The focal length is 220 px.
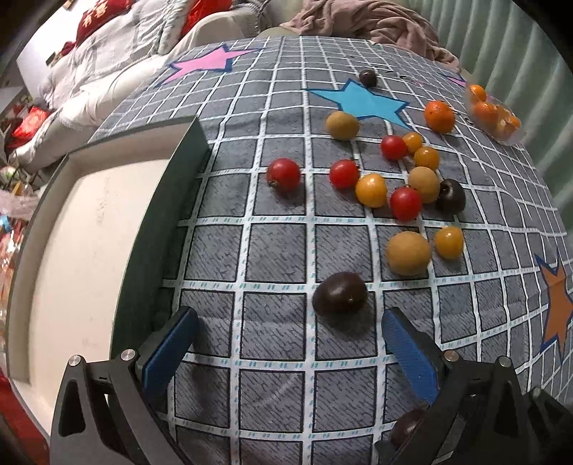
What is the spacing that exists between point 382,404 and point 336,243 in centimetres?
9.8

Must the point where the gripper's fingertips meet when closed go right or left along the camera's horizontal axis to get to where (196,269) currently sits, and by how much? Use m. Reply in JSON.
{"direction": "left", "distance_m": 0.055}

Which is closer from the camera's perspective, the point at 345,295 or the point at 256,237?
the point at 345,295

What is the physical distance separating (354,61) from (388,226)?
1.090 feet

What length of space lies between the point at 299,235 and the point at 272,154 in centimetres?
7.3

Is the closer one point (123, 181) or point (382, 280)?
point (382, 280)

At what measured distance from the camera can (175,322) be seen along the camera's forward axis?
88 mm

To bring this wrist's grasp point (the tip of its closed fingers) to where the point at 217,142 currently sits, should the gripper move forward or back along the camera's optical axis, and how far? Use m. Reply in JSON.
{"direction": "forward", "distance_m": 0.040}

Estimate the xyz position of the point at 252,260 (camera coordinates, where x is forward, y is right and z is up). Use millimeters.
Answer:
(124, -21, -9)

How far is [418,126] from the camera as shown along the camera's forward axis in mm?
183

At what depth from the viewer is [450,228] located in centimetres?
11.3

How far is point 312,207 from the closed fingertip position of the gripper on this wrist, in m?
0.061

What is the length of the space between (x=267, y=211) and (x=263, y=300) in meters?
0.056

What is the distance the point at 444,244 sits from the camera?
113mm

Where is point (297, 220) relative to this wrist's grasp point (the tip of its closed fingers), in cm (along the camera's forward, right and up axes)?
(0.4, 0.6, 4.9)

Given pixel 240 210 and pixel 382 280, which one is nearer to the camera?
pixel 382 280

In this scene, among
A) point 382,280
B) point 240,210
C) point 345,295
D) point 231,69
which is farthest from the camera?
point 231,69

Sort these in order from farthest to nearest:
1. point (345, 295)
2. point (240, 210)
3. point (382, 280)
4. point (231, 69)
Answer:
point (231, 69) → point (240, 210) → point (382, 280) → point (345, 295)

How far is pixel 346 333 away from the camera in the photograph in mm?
106

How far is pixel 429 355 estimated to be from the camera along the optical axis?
0.063 m

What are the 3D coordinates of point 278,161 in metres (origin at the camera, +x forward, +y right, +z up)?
(0.132, -0.007, 0.052)

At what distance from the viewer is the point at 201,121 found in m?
0.188

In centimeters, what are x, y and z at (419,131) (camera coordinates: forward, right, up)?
(17.9, 13.6, 11.9)

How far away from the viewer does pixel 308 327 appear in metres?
0.109

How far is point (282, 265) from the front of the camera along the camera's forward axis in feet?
0.404

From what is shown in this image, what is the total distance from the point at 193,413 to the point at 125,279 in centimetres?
8.0

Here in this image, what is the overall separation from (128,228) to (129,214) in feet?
0.045
